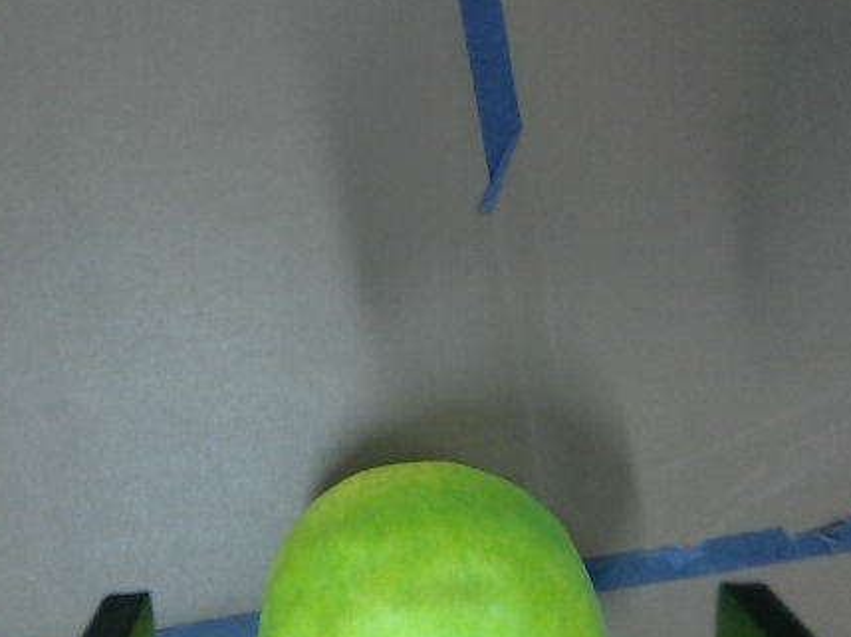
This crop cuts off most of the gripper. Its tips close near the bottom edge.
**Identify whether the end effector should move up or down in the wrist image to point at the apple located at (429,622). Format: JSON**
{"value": "down"}

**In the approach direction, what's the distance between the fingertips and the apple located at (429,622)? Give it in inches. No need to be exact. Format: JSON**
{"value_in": 1}

